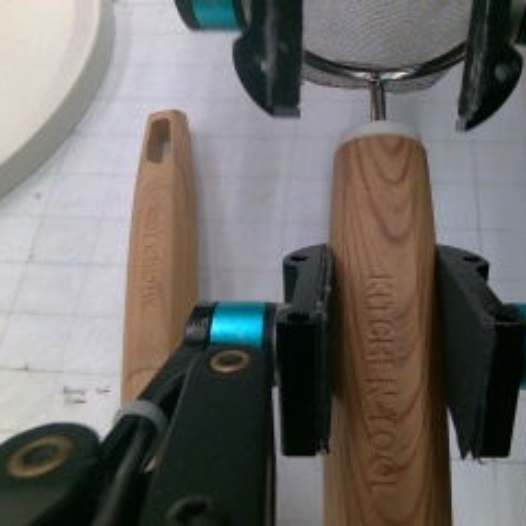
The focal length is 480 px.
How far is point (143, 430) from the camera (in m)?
0.062
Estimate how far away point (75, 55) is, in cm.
20.2
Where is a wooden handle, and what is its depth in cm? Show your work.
Pixel: (163, 237)
Edge pixels: (129, 255), (195, 258)
Span in the image = sqrt((195 - 129)^2 + (258 - 255)^2) = 66 px
True span ≈ 2.1 cm
Distance from the camera = focal length * true span / span in the image = 480 * 2.1 / 66 = 15.3 cm
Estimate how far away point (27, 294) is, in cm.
17.1
